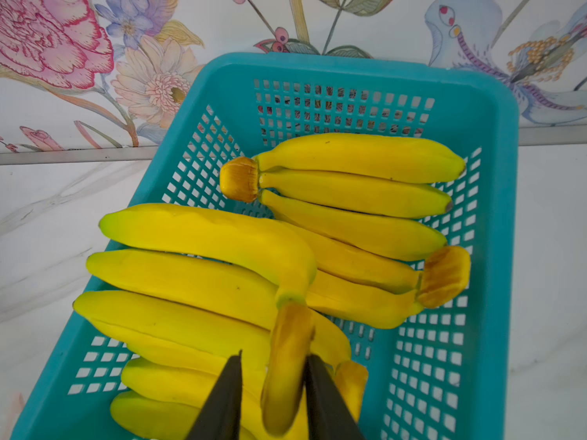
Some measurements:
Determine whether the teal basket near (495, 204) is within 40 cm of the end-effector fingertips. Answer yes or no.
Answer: Yes.
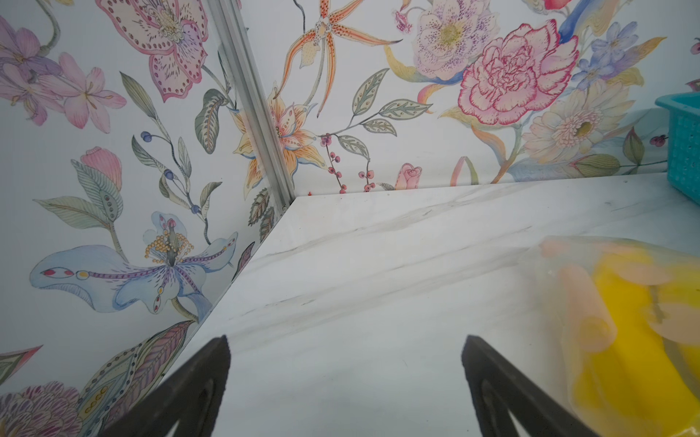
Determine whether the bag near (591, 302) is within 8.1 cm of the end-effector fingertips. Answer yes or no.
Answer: No.
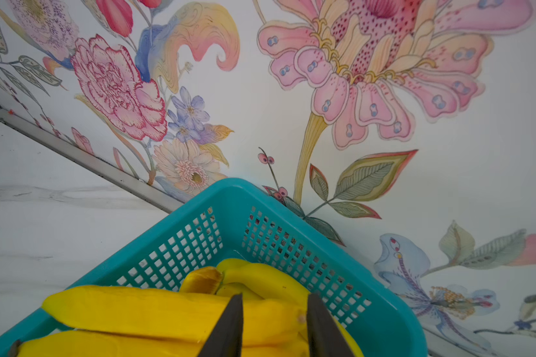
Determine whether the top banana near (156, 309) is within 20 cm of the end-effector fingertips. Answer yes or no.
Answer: Yes.
